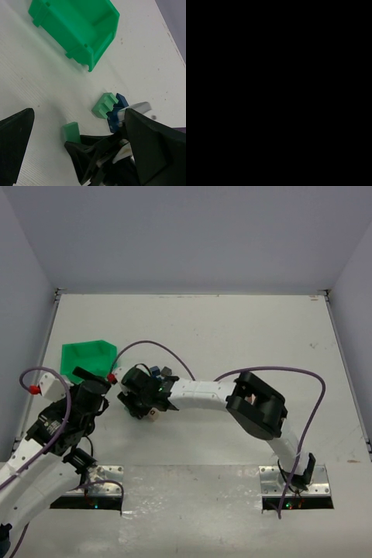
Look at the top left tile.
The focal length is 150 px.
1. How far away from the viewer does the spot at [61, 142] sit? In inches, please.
12.5 inches
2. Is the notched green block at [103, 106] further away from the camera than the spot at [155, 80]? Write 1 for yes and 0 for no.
0
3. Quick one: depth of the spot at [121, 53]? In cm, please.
42.4 centimetres
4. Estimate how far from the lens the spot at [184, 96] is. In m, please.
0.595 metres
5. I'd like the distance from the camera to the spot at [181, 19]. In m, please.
0.551 metres
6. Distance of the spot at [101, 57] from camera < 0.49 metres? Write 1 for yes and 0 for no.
1
